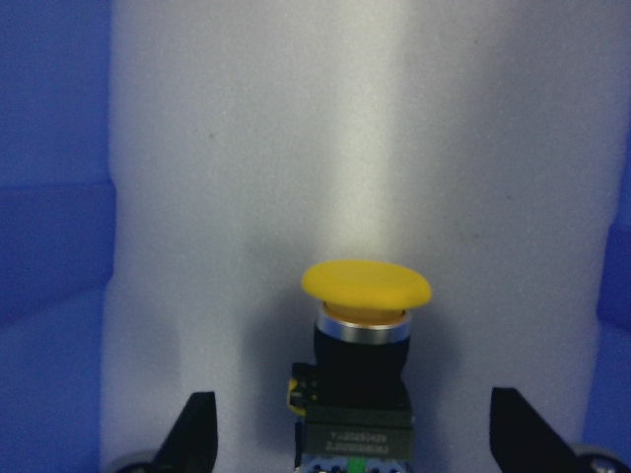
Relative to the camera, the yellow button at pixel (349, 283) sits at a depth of 14.1 cm.
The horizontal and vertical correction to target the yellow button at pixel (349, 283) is 0.2 cm left and 4.5 cm up.
